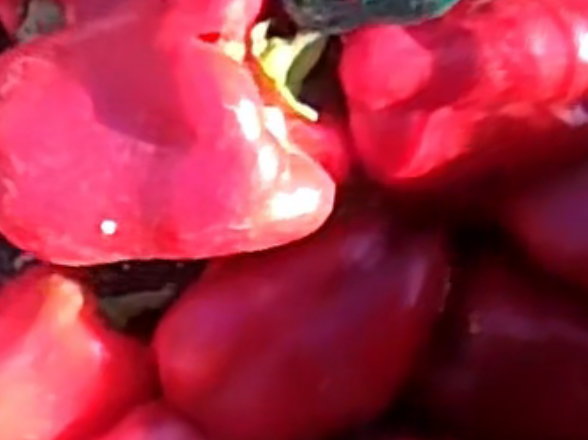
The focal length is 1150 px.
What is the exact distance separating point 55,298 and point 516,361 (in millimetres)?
189

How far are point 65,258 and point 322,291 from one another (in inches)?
3.85

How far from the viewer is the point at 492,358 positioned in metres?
0.461

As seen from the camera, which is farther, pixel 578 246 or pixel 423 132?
pixel 578 246

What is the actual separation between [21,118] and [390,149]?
125 millimetres

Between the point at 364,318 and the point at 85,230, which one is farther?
the point at 364,318

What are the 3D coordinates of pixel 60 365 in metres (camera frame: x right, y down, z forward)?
(-0.094, 0.059, 0.462)

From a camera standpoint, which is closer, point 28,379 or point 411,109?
point 411,109

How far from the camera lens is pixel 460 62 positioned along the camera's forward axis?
1.198 feet

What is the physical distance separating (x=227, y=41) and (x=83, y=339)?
154 millimetres

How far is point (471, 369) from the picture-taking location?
46.0 cm

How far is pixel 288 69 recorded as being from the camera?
0.381 m

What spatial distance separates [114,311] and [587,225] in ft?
0.657

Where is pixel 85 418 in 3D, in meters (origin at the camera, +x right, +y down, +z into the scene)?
(-0.085, 0.080, 0.463)

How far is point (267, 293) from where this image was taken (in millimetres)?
436

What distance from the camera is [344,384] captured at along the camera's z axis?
1.458 ft

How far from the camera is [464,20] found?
0.366 metres

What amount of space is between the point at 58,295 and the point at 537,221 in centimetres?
19.3

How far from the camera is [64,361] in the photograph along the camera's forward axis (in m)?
0.462

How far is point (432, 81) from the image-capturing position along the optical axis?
0.367m

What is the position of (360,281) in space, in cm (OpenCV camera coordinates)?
(2.5, 2.3, 43.5)
